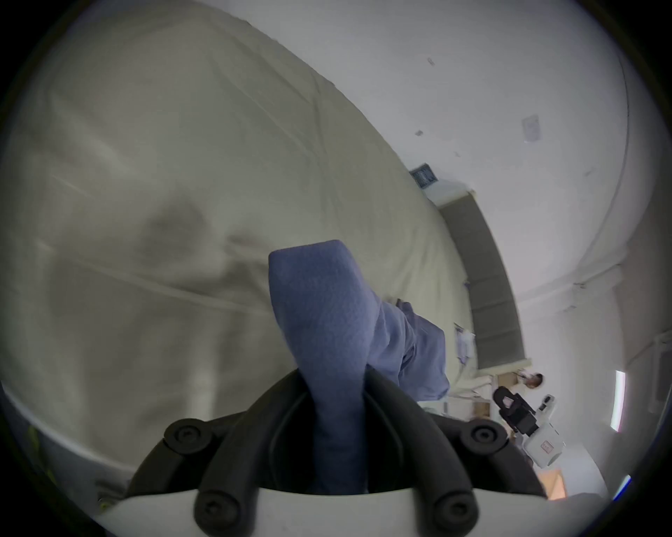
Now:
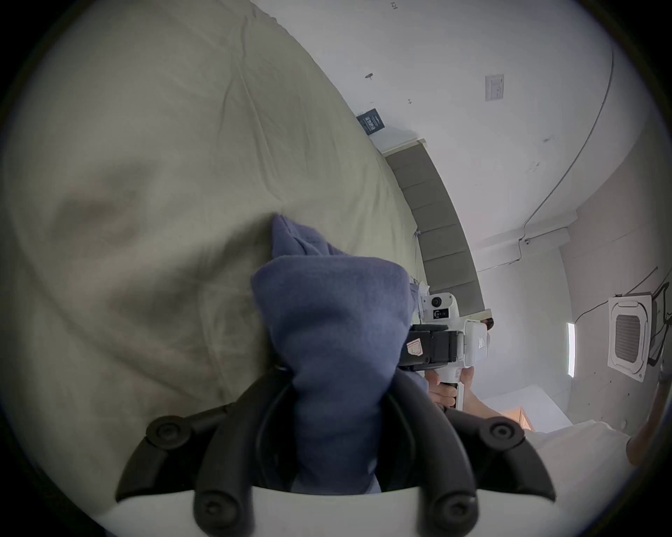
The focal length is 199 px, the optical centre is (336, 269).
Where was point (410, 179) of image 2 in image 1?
[461, 230]
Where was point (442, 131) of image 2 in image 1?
[490, 180]
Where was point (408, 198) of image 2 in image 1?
[459, 249]
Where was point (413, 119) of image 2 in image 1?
[462, 171]
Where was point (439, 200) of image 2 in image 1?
[487, 250]
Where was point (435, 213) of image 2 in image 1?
[483, 263]
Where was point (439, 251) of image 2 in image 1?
[485, 300]
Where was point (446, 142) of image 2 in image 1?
[495, 190]
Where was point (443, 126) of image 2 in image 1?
[490, 175]
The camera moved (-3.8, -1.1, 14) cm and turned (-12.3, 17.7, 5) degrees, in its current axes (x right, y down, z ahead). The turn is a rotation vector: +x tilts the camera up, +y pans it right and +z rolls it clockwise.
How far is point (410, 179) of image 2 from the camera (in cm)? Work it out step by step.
Same point in image 1: (461, 230)
Lens distortion: too large to triangulate
Depth by eye ≈ 111.4 cm
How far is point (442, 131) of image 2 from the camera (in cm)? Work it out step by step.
Same point in image 1: (490, 180)
Lens distortion: too large to triangulate
Depth by eye ≈ 104.1 cm
